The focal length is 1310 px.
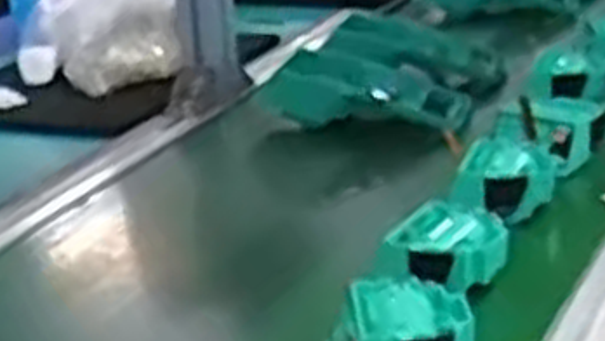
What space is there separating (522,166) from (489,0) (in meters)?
0.629

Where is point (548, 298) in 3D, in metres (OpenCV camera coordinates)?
(0.166, 0.086, 0.883)

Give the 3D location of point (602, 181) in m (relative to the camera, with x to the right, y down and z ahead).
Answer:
(0.239, 0.009, 1.045)

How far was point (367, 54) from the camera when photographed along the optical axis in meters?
1.267

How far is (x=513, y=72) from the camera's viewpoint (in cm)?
131.8

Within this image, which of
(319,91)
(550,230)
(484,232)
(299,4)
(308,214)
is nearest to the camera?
(484,232)

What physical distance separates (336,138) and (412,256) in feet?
1.253

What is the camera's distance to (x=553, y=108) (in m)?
1.057

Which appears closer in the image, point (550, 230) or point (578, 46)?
point (550, 230)

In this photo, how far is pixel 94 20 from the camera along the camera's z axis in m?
1.295

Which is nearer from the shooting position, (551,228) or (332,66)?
(551,228)

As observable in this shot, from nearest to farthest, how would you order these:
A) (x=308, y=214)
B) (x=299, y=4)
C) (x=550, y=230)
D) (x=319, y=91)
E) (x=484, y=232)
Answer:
1. (x=484, y=232)
2. (x=550, y=230)
3. (x=308, y=214)
4. (x=319, y=91)
5. (x=299, y=4)

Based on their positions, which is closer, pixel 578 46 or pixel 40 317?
pixel 40 317

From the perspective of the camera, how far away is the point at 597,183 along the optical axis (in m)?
1.039

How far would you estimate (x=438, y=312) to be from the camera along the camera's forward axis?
0.732m

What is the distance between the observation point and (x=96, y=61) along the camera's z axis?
1306 mm

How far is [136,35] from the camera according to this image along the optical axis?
132.8 cm

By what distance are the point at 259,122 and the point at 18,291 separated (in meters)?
0.389

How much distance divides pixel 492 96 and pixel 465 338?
2.068 ft

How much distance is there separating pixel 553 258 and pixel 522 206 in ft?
0.157

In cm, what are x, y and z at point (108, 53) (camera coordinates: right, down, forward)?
(-19.5, -11.8, 132.5)

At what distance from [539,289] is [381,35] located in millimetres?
487

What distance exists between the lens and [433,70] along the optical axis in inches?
51.19
